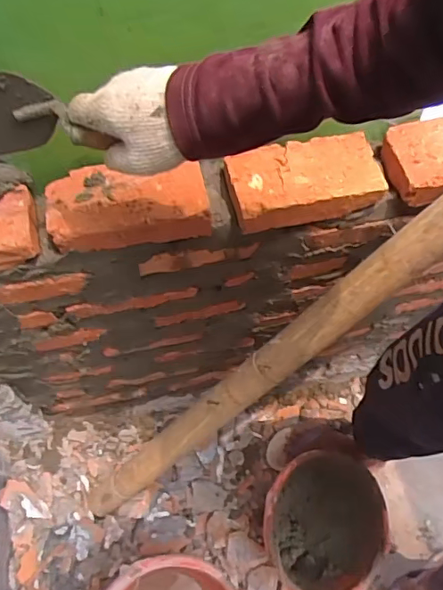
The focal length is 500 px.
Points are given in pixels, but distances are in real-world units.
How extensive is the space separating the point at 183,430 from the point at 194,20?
0.592 m

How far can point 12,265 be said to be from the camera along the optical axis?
59.3 centimetres

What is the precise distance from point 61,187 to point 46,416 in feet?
1.927

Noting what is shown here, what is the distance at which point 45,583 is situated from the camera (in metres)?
0.958

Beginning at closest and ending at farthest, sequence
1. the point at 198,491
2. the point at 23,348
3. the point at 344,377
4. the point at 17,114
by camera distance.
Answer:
the point at 17,114 < the point at 23,348 < the point at 198,491 < the point at 344,377

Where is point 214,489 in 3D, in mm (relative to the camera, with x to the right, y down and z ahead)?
(-15, 411, 1073)

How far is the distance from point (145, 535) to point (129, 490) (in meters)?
0.132

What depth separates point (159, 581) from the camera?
0.864 meters

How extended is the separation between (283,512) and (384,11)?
3.053 ft

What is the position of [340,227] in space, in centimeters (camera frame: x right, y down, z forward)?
(15.9, -9.0, 66.8)

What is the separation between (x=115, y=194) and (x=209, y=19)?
0.716 feet

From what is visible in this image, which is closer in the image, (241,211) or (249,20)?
(249,20)

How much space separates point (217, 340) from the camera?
90.1cm

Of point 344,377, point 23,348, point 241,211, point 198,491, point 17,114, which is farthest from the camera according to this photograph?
point 344,377

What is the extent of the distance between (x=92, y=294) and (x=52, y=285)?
2.35 inches

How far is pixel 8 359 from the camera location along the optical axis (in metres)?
0.786

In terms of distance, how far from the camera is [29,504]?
98.7 cm

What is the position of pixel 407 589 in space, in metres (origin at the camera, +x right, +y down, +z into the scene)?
(0.360, 0.569, 0.977)

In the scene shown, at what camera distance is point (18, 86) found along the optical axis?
0.436 metres

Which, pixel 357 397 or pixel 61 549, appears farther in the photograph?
pixel 357 397

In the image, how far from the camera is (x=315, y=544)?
0.994 meters

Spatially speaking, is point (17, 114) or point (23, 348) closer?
point (17, 114)

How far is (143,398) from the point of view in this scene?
1079mm
